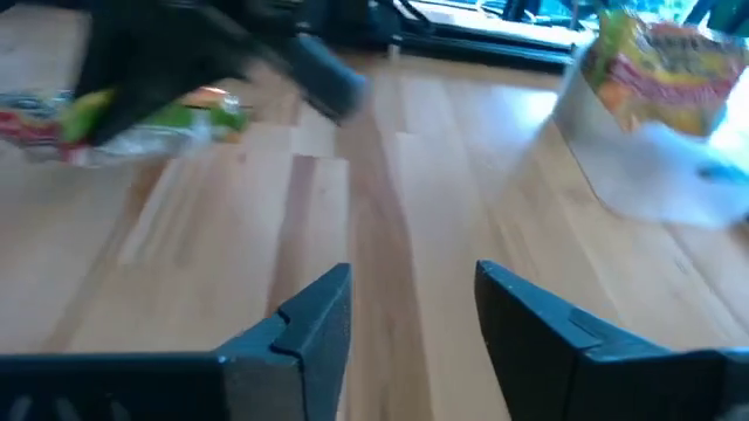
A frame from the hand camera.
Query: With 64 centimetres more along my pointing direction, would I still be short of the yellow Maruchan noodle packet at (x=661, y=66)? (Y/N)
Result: N.
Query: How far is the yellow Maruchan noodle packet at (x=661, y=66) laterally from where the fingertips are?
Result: 25.0 centimetres to the right.
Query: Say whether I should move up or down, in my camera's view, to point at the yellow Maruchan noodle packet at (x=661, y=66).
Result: Up.
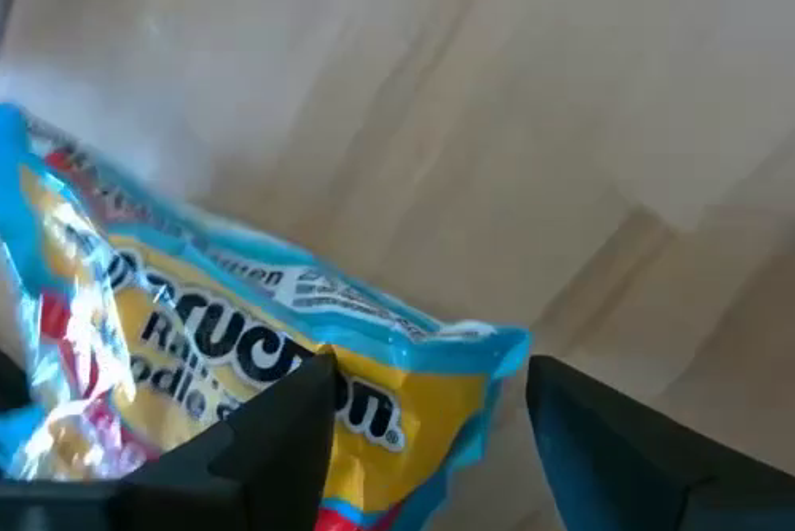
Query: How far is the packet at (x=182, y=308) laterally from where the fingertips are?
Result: 5.4 centimetres to the left.
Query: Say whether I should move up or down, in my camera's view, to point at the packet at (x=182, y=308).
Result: Up.
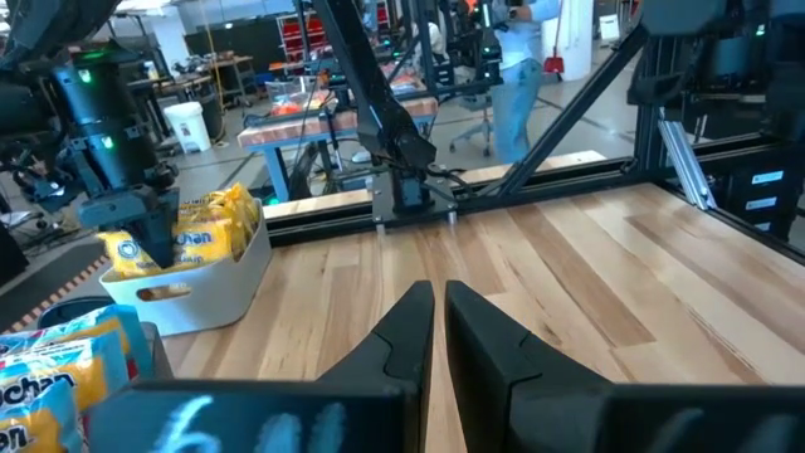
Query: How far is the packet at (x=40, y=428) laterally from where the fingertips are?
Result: 21.8 centimetres to the left.
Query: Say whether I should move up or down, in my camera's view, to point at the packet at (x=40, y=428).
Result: Down.
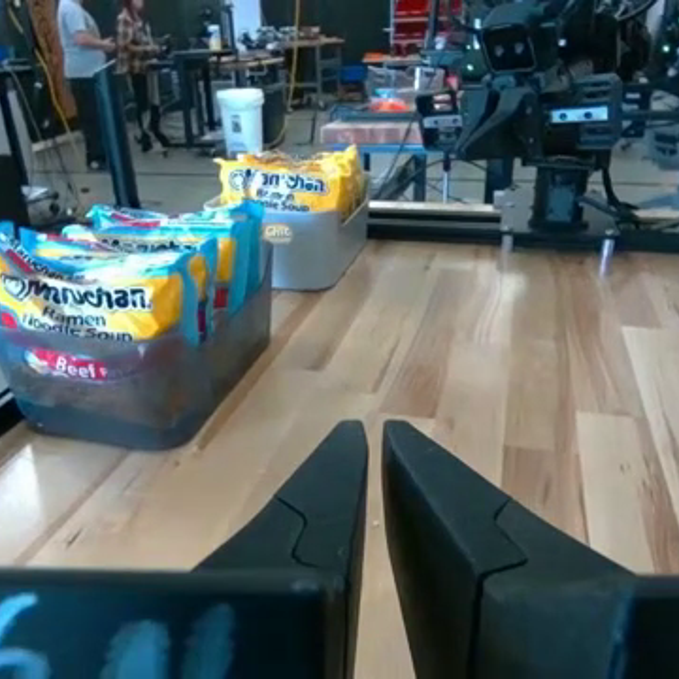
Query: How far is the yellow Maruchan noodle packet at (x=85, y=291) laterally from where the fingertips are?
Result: 14.6 centimetres to the left.
